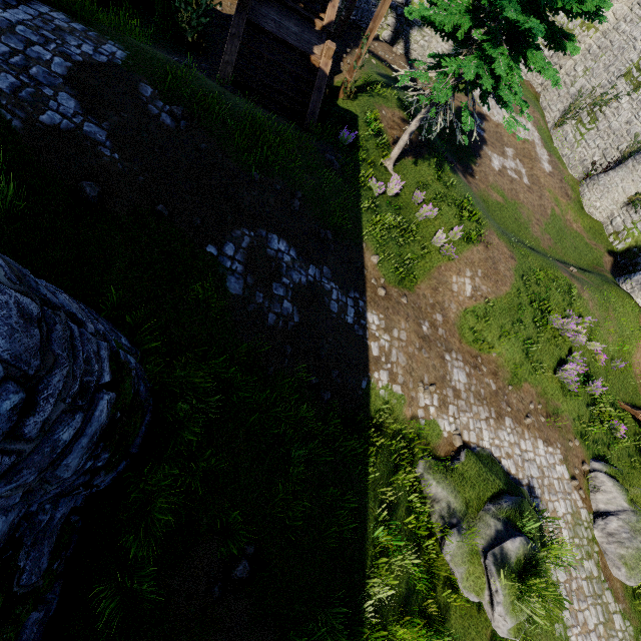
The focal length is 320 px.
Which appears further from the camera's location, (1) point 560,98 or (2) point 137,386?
(1) point 560,98

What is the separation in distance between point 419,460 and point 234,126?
992cm

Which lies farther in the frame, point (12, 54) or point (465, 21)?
point (465, 21)

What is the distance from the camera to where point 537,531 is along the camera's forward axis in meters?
8.79

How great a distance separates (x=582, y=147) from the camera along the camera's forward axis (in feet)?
86.7

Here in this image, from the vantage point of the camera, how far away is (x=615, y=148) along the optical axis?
949 inches

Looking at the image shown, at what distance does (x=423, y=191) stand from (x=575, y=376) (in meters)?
10.5

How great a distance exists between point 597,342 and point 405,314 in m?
11.8

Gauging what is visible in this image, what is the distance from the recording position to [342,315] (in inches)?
356

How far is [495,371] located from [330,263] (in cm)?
791

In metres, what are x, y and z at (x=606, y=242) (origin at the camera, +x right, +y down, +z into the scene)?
(20.24, -5.49, 22.69)

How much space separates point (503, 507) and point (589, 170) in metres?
28.9

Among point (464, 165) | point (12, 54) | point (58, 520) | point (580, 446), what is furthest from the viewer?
point (464, 165)

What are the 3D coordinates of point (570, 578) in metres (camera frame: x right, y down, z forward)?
(7.52, 7.76, 9.64)

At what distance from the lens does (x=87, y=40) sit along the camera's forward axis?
6.53 m

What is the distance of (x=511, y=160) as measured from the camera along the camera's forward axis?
72.2 feet

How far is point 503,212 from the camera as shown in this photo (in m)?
18.7

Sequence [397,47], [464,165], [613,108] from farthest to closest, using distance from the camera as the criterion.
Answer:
[613,108] → [397,47] → [464,165]

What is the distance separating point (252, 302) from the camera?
6988mm

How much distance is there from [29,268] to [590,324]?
804 inches

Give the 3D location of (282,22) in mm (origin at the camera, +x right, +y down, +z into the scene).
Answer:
(-1355, -10750, 11562)

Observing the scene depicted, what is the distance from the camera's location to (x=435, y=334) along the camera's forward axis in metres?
11.4
